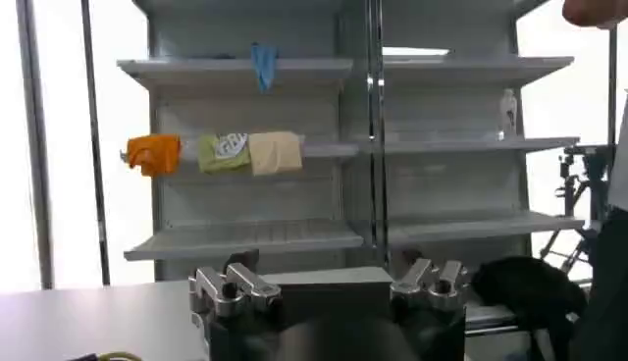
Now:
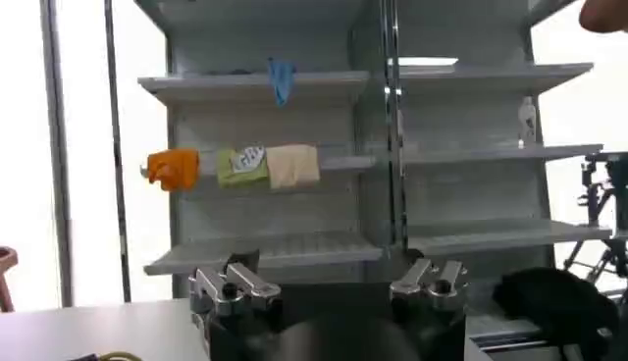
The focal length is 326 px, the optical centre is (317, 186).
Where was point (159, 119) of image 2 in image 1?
[141, 102]
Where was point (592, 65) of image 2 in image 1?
[572, 59]
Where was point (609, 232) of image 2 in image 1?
[583, 222]
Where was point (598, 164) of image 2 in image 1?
[575, 157]
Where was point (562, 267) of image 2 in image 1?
[538, 256]
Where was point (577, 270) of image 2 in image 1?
[552, 259]
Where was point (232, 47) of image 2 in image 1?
[216, 31]
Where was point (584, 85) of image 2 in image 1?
[564, 79]
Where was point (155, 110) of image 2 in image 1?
[136, 93]
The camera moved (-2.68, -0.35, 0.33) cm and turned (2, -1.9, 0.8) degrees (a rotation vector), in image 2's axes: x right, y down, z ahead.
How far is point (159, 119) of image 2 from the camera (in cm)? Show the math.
Same point in image 1: (141, 102)
Lens distortion: small
Without the rotation = (141, 102) rotated by (-2, 1.9, -0.8) degrees = (155, 118)
Shift in x = 155 - 159 = -4 px, too small to triangulate
Estimated depth ≈ 175.1 cm
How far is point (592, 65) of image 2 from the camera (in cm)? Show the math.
Same point in image 1: (572, 59)
Lens distortion: small
Without the rotation = (572, 59) rotated by (-2, 1.9, -0.8) degrees = (585, 65)
Shift in x = 585 - 592 = -7 px, too small to triangulate
Estimated depth ≈ 138.7 cm
